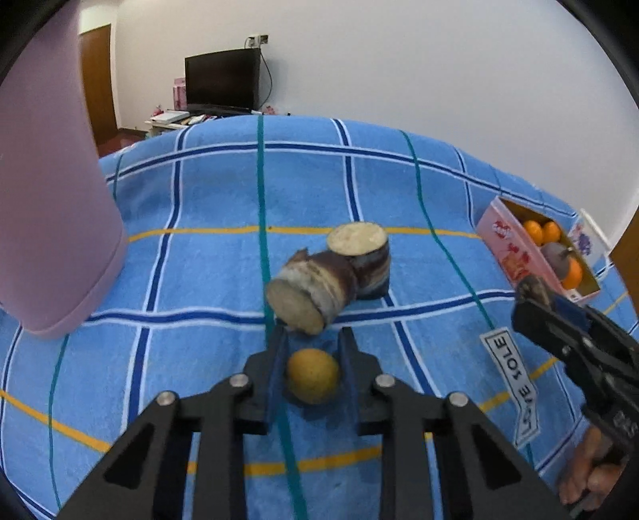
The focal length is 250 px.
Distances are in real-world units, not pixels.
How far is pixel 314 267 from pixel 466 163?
270 millimetres

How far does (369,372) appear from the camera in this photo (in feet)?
0.283

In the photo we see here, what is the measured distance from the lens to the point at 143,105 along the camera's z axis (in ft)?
6.329

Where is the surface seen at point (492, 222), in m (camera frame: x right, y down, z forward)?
(0.202, -0.058, 0.215)

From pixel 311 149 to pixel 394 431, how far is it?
0.708 ft

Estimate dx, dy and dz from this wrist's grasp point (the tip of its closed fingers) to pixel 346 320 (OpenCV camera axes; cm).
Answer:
(2.0, -0.6, 1.4)

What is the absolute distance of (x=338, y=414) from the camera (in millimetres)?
105

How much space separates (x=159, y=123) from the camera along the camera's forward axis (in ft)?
4.621

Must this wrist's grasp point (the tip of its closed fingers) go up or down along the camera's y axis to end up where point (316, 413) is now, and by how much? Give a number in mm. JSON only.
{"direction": "down", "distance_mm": 33}

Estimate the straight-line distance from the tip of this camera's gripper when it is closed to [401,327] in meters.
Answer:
0.058

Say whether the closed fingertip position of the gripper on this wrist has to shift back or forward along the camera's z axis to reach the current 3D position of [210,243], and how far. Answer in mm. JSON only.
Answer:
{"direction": "forward", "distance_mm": 36}

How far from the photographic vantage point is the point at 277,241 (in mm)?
178

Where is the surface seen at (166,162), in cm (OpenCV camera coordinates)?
(-13.5, -10.3, 18.0)

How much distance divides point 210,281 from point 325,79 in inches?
57.55

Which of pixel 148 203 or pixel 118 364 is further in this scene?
pixel 148 203

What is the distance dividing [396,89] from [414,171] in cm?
115.4

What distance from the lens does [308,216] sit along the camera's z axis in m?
0.196

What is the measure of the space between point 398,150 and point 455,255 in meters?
0.121

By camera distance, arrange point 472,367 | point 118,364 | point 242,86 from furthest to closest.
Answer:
point 242,86
point 472,367
point 118,364

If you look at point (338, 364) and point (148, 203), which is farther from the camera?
point (148, 203)

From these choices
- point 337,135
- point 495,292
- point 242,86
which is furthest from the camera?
point 242,86

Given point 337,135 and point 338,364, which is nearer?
point 338,364

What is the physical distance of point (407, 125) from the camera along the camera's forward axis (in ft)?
3.421

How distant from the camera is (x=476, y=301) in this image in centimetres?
16.6

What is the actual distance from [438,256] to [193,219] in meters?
0.211

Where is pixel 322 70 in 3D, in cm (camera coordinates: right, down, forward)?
(5.7, -116.1, 104.2)

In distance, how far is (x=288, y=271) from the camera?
118mm
